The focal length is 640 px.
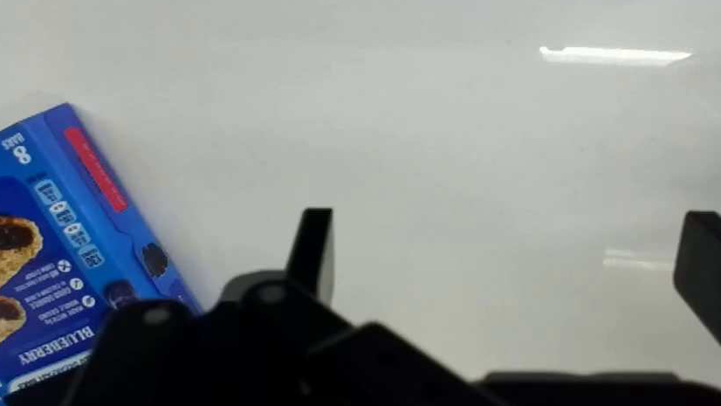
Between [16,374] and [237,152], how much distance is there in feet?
0.580

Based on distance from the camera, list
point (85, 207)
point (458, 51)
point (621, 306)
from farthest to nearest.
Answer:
point (621, 306) → point (85, 207) → point (458, 51)

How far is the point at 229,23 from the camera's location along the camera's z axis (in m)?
0.324

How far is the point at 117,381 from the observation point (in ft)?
0.312

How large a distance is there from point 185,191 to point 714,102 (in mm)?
281

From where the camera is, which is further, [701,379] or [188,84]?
[701,379]

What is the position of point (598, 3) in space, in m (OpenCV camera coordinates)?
(0.113, -0.094, 0.295)

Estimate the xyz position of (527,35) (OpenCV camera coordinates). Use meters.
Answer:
(0.081, -0.082, 0.305)

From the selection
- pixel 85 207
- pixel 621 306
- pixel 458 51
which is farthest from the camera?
pixel 621 306

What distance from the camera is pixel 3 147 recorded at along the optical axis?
1.050 ft

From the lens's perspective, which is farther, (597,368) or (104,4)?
(597,368)

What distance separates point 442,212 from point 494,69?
82 mm

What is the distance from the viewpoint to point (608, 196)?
1.088ft

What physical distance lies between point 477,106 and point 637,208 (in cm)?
10.1

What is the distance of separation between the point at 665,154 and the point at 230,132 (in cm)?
22.7

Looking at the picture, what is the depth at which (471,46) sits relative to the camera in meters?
0.311

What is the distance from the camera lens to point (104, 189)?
0.349 m

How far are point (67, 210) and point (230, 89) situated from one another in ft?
0.335

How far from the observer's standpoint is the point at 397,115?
12.99 inches

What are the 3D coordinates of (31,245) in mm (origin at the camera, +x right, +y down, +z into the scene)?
(-170, 22, 339)

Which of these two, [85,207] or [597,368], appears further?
[597,368]

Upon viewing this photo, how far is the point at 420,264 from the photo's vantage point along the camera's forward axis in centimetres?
36.1

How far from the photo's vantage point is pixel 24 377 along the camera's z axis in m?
0.372
